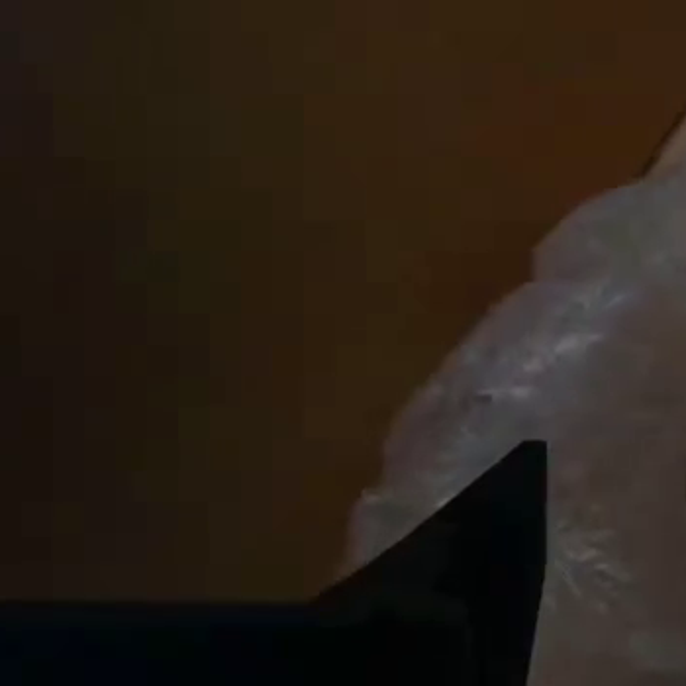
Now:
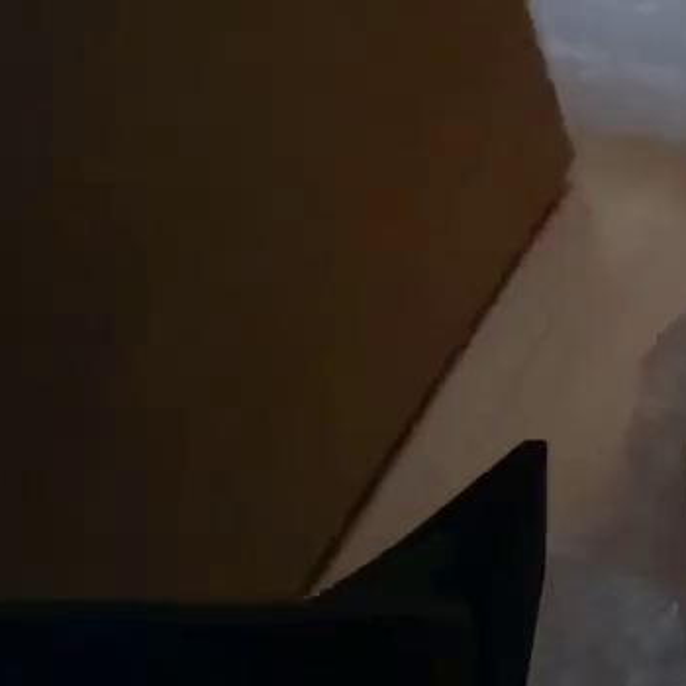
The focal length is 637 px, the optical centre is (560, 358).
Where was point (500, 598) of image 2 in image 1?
on the gripper
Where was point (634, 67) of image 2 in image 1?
out of view
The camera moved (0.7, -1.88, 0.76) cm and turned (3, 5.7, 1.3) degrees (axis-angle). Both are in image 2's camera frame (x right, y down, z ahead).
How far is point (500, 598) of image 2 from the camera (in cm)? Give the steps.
Same point in image 1: it moves with the camera, so can't triangulate
Estimated depth ~ 6.5 cm
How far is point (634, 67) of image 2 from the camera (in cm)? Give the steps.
Same point in image 1: out of view, so can't triangulate
Estimated depth ~ 22.5 cm
